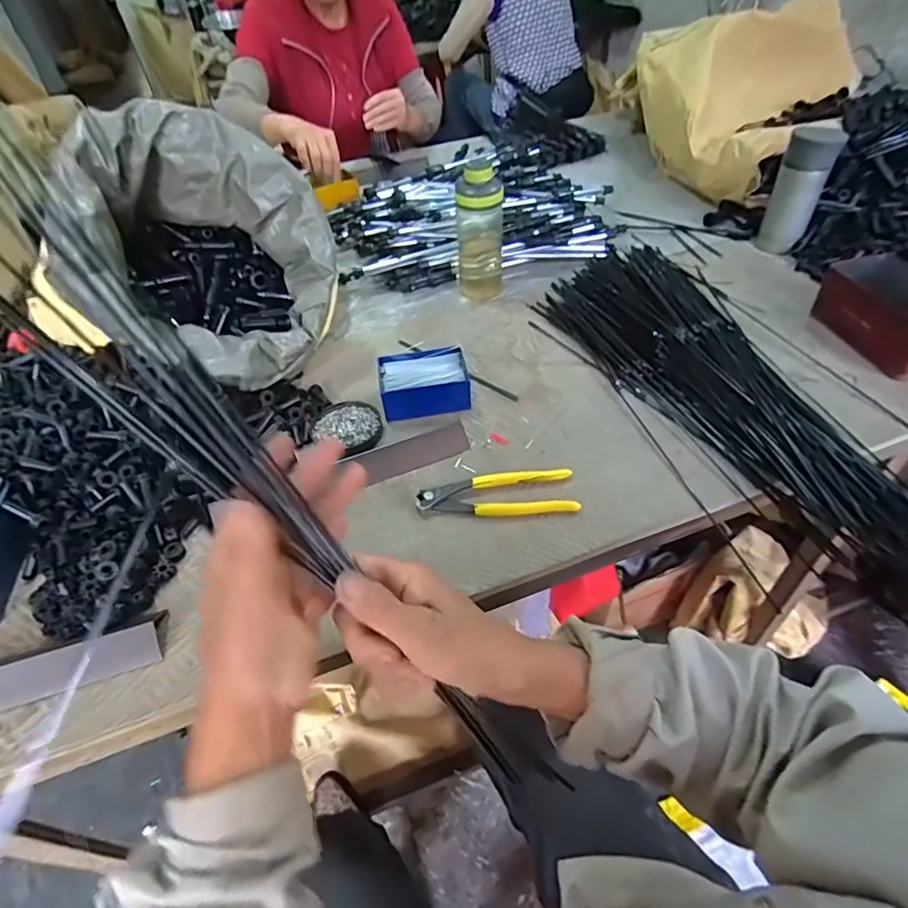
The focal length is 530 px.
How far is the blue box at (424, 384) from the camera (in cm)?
66.1
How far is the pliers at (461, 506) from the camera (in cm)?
54.4
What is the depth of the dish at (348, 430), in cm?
64.0
